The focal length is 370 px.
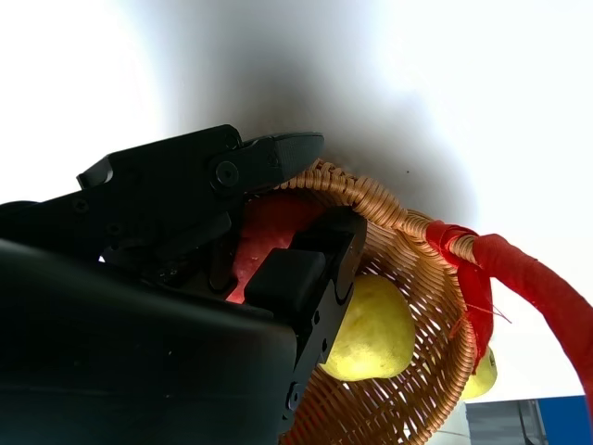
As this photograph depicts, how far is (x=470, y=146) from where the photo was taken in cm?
18.6

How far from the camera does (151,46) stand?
0.162 metres

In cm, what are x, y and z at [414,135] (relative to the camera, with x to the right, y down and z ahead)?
(5.9, -4.5, 18.5)

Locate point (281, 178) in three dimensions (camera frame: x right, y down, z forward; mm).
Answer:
(-5, -13, 98)

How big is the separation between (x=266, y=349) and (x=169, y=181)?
0.041 m

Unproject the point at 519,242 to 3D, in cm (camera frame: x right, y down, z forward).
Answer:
(14.9, 1.2, 24.6)

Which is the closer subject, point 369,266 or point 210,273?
point 210,273

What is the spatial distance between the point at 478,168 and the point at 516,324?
0.214 metres

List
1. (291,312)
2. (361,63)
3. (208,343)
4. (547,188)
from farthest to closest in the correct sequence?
(547,188), (361,63), (291,312), (208,343)

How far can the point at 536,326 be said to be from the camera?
33.5cm

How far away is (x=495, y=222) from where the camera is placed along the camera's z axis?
232 millimetres

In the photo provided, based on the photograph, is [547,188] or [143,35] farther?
[547,188]

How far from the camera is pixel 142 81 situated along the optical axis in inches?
6.95

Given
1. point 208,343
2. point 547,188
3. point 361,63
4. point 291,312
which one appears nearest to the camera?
point 208,343

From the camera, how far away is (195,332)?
0.063m

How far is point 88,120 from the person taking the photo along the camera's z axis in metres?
0.200

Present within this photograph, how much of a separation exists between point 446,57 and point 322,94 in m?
0.055

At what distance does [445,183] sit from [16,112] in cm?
24.3

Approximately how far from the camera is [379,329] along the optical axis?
17.7 cm

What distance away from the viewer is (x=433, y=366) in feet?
0.679

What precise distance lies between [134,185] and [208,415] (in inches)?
1.85

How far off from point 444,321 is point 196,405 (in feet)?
0.550

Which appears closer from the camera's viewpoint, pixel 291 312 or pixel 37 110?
pixel 291 312
